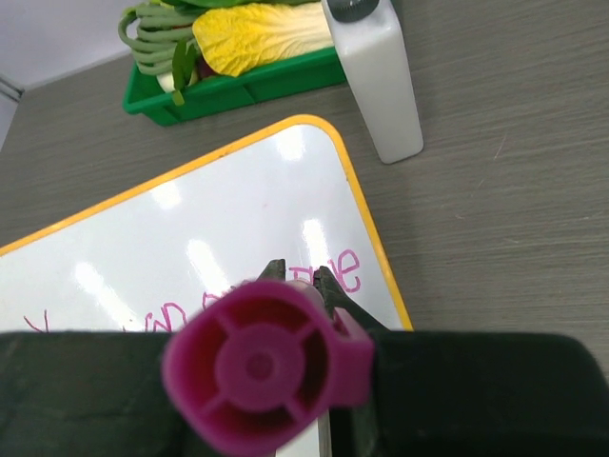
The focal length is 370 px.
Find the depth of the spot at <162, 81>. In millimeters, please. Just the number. 507
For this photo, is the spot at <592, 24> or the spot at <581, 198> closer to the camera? spot at <581, 198>
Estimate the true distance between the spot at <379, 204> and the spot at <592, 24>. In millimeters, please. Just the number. 269
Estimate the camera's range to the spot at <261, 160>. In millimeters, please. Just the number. 235
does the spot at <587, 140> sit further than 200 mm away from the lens Yes
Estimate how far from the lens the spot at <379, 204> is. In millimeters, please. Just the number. 380
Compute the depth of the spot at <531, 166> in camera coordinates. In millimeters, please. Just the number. 336
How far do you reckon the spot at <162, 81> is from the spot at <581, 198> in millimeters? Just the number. 504
